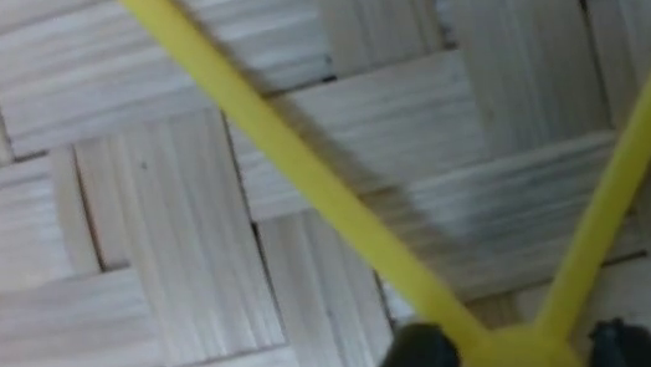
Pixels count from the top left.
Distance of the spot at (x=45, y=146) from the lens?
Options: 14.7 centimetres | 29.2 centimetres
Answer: 14.7 centimetres
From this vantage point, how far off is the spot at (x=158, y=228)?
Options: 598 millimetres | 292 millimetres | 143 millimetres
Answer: 143 millimetres
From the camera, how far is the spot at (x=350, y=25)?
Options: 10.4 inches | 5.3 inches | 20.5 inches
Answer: 5.3 inches
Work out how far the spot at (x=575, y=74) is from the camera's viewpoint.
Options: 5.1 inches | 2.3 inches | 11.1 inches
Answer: 5.1 inches
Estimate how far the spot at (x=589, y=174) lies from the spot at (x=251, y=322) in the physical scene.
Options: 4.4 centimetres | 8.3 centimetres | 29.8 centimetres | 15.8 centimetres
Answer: 4.4 centimetres
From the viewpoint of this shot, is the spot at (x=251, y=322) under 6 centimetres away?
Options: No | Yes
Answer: No
